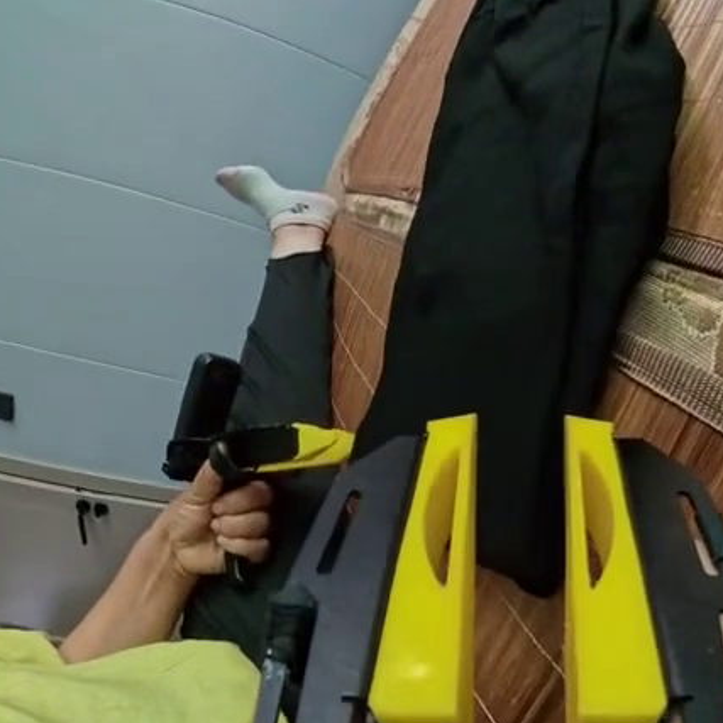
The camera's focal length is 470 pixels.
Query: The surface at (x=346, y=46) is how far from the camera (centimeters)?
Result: Roughly 120.3 centimeters.
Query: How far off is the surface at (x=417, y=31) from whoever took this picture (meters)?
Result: Roughly 0.681 meters.
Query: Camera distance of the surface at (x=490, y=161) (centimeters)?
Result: Roughly 28.5 centimeters.
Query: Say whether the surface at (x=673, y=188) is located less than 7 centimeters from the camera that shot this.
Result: No.
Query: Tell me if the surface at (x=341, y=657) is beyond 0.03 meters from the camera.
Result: Yes.
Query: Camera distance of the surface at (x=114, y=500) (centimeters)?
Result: Roughly 151.3 centimeters.
